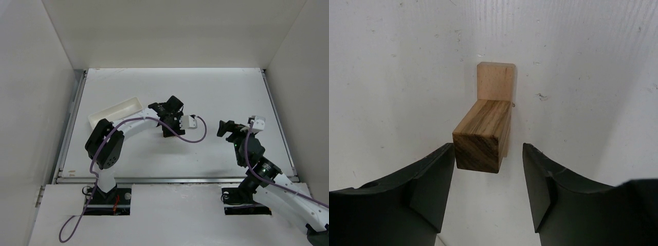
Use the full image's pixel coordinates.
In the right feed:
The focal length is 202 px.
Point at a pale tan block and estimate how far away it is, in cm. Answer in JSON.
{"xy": [495, 81], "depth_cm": 16.6}
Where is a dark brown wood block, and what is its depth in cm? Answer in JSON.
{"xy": [478, 148], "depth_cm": 12.6}
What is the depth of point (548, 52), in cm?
15.9
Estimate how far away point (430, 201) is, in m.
0.098
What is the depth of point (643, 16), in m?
0.137
